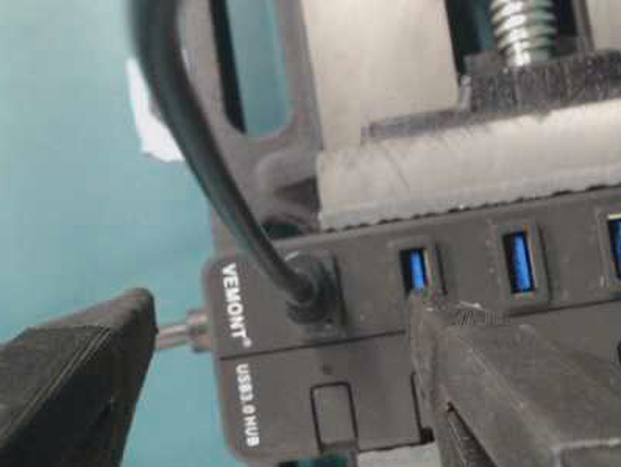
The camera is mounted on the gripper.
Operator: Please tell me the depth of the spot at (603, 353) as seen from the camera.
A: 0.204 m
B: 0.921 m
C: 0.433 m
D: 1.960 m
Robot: A
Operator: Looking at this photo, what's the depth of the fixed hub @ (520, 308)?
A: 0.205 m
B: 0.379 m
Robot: A
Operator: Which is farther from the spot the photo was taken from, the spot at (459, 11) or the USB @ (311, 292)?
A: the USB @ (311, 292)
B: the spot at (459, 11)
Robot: B
